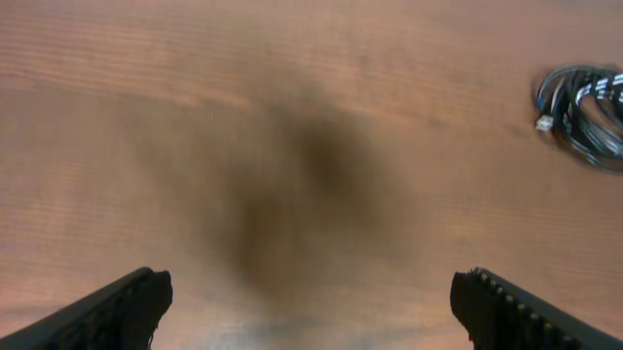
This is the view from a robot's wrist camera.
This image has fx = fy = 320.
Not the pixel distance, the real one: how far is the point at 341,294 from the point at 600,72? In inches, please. about 13.3 in
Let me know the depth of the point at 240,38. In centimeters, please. about 34.1 cm
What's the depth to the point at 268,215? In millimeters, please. about 273 mm
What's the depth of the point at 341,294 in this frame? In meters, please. about 0.254 m
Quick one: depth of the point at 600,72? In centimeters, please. about 31.5 cm
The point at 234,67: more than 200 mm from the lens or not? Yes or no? yes
